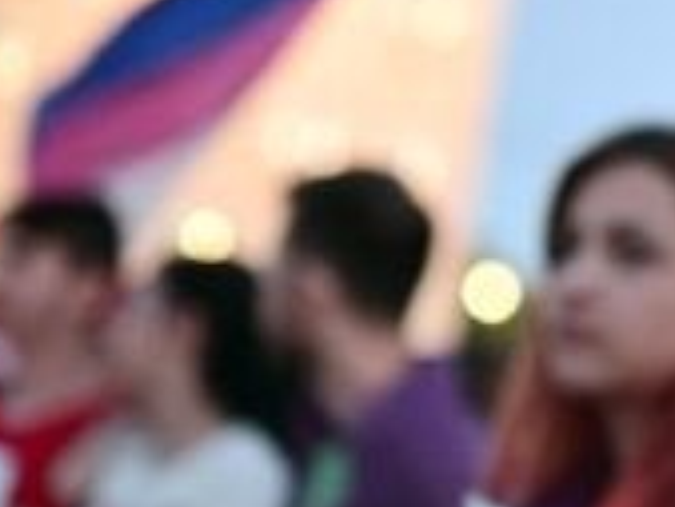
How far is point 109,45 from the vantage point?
6371 mm

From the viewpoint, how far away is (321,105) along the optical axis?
5575cm

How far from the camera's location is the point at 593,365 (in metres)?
3.00

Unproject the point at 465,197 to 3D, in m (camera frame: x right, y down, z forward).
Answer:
(3.05, -1.34, 58.55)

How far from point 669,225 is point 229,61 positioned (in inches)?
120

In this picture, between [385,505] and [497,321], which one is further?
[497,321]

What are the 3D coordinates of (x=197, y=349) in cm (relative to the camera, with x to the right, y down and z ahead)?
(-27, 19, 492)

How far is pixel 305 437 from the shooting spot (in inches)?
194

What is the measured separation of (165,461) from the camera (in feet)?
16.1

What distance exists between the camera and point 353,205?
4583 millimetres

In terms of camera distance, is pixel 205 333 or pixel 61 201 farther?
pixel 61 201

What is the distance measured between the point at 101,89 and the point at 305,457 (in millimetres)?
1805

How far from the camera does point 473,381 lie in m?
9.63

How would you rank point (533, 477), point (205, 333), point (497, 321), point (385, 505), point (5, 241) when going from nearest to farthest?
point (533, 477), point (385, 505), point (205, 333), point (5, 241), point (497, 321)

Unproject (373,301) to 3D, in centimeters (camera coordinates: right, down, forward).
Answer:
(7, 9, 457)

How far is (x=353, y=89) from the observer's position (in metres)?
56.1

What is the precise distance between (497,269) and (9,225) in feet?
31.4

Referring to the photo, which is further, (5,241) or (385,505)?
(5,241)

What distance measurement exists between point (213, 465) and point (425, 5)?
52861mm

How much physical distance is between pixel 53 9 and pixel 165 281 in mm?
48011

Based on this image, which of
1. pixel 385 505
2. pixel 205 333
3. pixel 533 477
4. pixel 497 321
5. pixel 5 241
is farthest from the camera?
pixel 497 321

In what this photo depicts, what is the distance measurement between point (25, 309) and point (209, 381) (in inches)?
35.7

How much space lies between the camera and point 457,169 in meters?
58.2
